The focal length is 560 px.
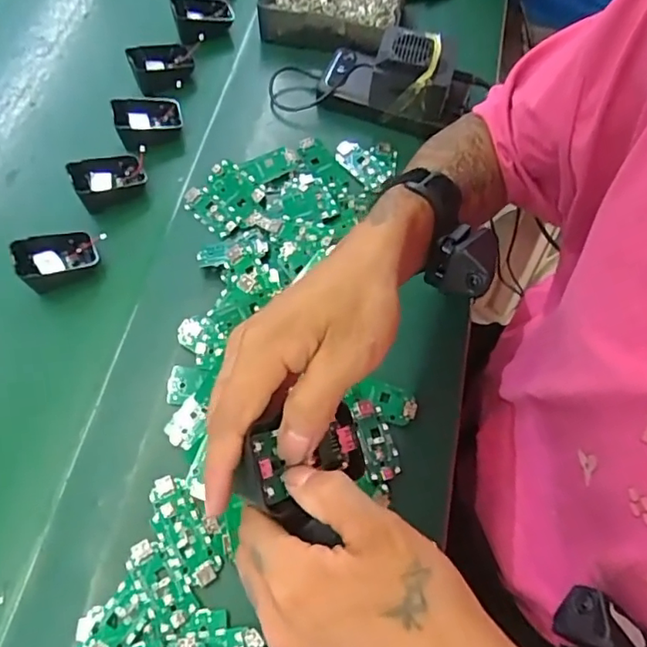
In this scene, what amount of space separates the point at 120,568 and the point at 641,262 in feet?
1.31

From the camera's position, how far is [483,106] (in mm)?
423

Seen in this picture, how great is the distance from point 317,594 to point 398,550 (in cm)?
3.8

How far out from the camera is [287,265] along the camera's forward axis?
1.645ft

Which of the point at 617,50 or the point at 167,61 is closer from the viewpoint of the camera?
the point at 617,50

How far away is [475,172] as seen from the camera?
0.40 m

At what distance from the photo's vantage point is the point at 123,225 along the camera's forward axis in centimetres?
56.1

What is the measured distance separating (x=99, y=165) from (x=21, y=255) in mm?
119

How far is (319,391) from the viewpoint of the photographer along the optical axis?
0.26 m

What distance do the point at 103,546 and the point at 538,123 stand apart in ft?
1.41

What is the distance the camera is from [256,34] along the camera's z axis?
66.0 cm

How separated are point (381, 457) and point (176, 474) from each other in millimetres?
163

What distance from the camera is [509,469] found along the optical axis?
19.77 inches

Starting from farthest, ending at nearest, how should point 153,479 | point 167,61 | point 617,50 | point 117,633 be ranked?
point 167,61
point 153,479
point 117,633
point 617,50

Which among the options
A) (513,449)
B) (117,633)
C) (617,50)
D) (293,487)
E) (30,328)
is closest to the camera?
(293,487)

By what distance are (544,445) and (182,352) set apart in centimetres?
30.1

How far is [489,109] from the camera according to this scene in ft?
1.36

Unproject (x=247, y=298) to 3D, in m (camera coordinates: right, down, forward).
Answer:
(-0.066, -0.022, 0.487)

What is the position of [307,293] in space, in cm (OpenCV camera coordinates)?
(-0.8, -1.4, 26.9)

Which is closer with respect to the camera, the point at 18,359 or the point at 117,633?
the point at 117,633

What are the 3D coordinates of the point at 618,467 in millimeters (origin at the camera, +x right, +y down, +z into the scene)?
(167, 81, 318)

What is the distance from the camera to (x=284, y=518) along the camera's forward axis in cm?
25.6

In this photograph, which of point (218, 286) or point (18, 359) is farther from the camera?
point (18, 359)
